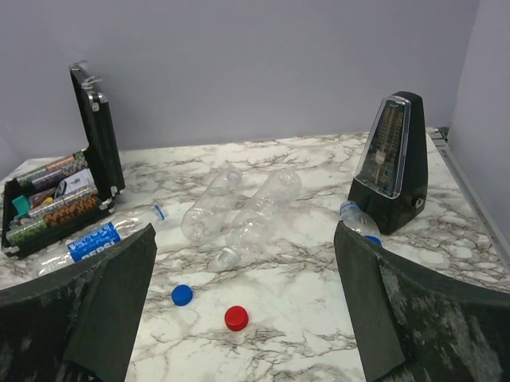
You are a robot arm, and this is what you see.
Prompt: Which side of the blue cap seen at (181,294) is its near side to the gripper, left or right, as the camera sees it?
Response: right

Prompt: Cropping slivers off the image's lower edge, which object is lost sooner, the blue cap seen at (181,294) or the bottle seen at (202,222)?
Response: the blue cap

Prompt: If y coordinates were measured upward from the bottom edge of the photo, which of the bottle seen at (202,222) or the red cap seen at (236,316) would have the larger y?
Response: the bottle

